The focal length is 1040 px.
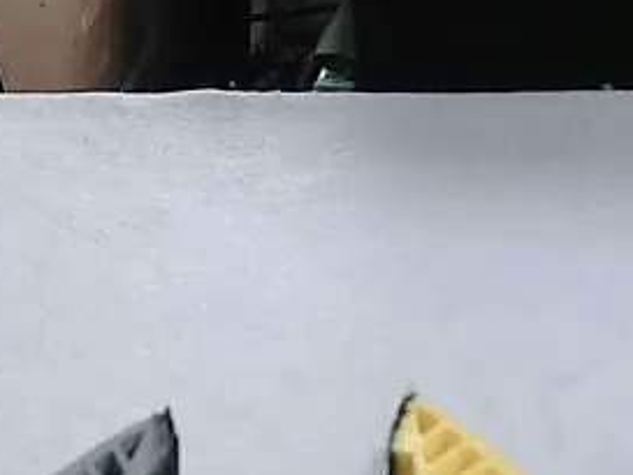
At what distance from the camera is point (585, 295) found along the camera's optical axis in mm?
348

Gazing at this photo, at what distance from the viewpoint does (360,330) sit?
0.338 m

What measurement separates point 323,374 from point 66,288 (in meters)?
0.103

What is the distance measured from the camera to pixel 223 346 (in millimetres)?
337

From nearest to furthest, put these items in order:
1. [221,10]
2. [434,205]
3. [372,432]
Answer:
[372,432] < [434,205] < [221,10]

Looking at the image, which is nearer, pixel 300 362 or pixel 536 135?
pixel 300 362

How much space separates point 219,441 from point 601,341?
0.122 m

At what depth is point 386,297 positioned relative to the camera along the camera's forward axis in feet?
1.153

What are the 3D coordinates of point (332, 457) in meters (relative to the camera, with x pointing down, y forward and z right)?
(0.063, 0.298, 0.005)

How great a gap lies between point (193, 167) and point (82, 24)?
81.9cm

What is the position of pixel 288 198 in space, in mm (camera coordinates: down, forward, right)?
(-15, 402, -11)

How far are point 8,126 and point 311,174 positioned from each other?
14.4 cm

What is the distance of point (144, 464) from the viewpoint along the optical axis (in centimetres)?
12.5

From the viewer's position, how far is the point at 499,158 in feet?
1.361

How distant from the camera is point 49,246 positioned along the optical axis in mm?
386

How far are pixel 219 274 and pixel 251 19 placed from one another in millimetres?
1350

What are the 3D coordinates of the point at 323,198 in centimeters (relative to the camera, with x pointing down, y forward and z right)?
(-1.5, 40.1, 0.3)

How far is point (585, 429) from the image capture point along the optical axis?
30.3cm

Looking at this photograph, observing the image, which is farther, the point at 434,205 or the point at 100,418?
the point at 434,205

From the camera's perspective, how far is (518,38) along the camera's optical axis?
576 millimetres

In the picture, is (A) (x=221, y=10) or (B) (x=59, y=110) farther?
(A) (x=221, y=10)

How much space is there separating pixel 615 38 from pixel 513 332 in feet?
0.919

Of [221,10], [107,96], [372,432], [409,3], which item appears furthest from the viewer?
[221,10]
